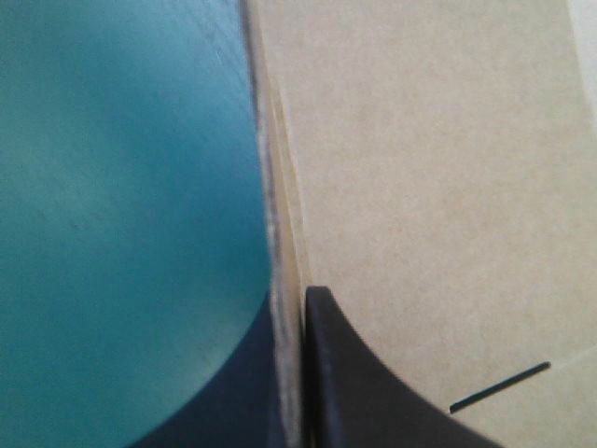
**What's the range from the camera to the surface at x=75, y=397? A rough figure will do.**
It's roughly 28 cm from the lens.

**Compute the depth of the cover seen at x=121, y=187 in camera coordinates. A rough figure will do.**
Maybe 28 cm.

**From this vantage point, how far off is the surface at x=172, y=144? A rough figure will do.**
That's 27 cm.

**The surface at x=150, y=337 is how far from the camera? A rough figure will do.**
The depth is 28 cm.

**How much further from the lens than the surface at x=262, y=376 is the surface at x=159, y=128? A rough figure will do.**
20 cm.

